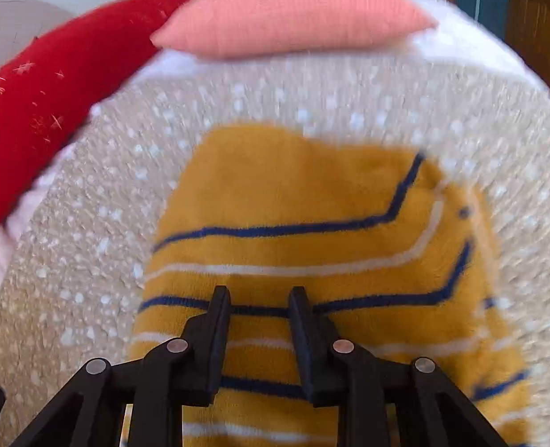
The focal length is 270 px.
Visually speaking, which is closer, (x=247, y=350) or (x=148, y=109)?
(x=247, y=350)

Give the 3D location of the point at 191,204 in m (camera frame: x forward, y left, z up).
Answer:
(0.176, 0.055, 0.013)

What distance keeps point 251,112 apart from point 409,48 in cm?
32.4

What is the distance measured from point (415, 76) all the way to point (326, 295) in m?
0.331

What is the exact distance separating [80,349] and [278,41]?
0.444 meters

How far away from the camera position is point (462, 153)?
21.1cm

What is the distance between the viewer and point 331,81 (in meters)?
0.305

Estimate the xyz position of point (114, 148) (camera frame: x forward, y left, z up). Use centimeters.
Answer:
(31.0, 21.4, 10.1)

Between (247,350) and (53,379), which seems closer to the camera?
(247,350)

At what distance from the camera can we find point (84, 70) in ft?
1.169

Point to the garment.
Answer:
(308,201)

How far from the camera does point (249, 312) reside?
0.417ft

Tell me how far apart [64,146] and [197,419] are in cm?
49.5

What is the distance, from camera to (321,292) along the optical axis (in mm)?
128

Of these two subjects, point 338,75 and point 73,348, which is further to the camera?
point 338,75

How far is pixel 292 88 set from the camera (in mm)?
306

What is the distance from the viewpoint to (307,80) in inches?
12.35

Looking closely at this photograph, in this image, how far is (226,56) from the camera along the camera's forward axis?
37.0 cm
